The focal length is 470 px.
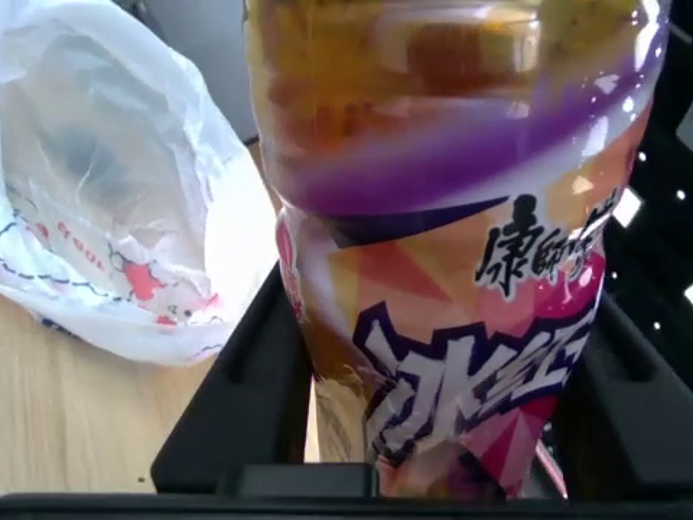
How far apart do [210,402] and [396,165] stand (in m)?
0.05

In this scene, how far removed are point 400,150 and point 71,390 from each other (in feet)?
1.06

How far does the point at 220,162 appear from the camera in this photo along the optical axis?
48.8 cm

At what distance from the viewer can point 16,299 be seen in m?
0.30

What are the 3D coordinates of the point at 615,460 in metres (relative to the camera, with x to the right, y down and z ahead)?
(0.041, 0.031, 0.068)

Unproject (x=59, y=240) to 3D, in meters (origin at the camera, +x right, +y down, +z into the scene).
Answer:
(-0.226, -0.015, 0.393)

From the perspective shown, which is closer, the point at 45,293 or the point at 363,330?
the point at 363,330

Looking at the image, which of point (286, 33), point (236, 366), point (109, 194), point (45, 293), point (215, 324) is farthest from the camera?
point (109, 194)

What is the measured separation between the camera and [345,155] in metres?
0.06

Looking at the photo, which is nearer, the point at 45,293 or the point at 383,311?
the point at 383,311

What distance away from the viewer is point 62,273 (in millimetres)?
316

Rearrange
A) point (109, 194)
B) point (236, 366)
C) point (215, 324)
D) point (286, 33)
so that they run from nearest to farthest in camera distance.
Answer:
point (286, 33) → point (236, 366) → point (215, 324) → point (109, 194)

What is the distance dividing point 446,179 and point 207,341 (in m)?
0.36

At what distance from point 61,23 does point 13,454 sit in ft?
1.00

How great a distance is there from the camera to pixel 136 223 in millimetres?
513

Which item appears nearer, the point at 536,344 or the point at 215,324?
the point at 536,344

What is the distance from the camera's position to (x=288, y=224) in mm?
79

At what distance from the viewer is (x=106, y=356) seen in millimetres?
365

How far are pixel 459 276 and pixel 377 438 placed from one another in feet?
0.13

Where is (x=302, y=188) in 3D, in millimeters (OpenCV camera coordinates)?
(-6, -11, 70)

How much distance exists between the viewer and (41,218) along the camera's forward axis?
386 mm

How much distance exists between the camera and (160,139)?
1.574ft

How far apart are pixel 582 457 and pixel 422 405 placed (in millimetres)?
30
